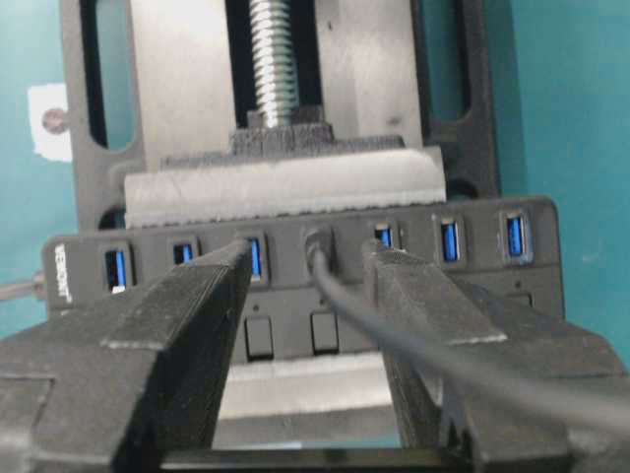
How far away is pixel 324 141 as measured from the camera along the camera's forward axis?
0.682 feet

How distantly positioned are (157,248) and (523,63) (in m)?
0.163

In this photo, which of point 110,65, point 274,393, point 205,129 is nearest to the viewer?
point 274,393

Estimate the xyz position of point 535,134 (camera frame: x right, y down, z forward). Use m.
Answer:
(0.091, -0.044, 0.258)

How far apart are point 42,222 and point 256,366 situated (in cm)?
11.5

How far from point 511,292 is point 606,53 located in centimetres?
12.1

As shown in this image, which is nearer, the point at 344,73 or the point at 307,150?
the point at 307,150

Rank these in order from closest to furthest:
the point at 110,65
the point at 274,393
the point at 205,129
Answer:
the point at 274,393 < the point at 205,129 < the point at 110,65

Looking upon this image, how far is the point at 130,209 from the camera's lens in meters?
0.202

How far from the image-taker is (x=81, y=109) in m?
0.245

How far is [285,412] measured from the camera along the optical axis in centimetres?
20.2

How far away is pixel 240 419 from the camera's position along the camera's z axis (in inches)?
8.09

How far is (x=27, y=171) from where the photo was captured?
25.5 cm

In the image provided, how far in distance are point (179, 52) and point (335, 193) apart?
7.9cm

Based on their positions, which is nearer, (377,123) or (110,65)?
(377,123)

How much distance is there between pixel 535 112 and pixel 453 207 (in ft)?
0.270

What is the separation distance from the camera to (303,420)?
0.206 meters

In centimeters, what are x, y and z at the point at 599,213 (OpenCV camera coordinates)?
(11.7, -1.2, 25.9)

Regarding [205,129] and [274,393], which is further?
[205,129]

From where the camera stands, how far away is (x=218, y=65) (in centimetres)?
22.7

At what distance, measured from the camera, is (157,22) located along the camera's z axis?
22.7 centimetres

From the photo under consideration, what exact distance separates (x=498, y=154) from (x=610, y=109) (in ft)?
0.161

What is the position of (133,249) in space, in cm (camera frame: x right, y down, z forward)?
(-5.6, 0.2, 20.0)
